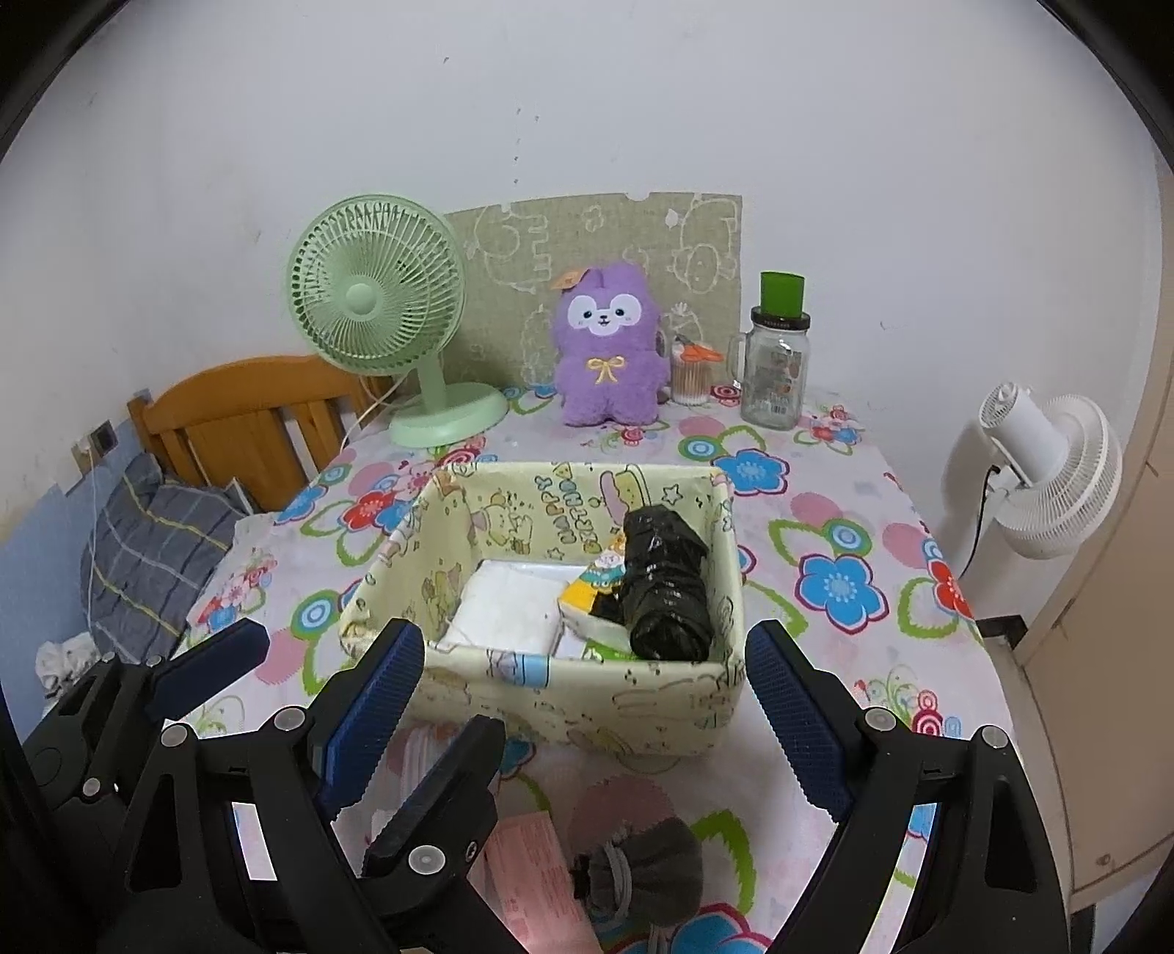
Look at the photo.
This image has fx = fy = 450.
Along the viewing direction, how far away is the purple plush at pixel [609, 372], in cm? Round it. 52 cm
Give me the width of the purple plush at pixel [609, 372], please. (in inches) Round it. 5 in
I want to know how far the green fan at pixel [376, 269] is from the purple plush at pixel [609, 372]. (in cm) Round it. 29 cm
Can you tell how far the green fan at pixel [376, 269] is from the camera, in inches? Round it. 15 in
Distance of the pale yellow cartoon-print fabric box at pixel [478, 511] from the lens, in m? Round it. 0.33 m
